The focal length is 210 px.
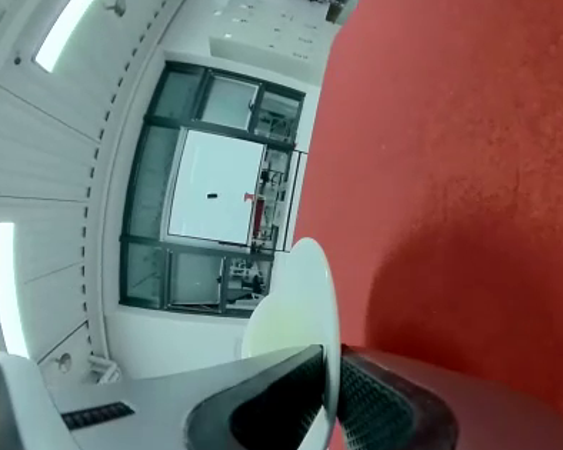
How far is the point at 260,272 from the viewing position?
285.4cm

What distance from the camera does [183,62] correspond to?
2559 millimetres

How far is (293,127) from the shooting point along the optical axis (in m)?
2.836

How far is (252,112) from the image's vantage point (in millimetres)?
2755

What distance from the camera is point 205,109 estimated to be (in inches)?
107.08

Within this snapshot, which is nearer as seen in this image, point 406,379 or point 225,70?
point 406,379

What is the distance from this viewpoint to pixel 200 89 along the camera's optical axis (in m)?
2.700

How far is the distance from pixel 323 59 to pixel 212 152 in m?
1.720

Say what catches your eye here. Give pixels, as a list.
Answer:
- plate (306, 313)

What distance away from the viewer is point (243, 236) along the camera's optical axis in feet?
8.068

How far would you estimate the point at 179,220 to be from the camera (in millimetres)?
2359

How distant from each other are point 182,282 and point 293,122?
2.570 metres

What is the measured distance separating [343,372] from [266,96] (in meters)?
3.254

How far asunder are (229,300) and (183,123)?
2.389 m

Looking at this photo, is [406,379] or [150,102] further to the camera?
[150,102]

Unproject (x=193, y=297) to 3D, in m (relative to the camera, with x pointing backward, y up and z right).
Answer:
(-2.783, -0.943, -1.197)

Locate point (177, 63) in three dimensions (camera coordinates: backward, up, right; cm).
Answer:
(-257.0, 217.3, -148.7)

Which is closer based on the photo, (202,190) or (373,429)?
(373,429)
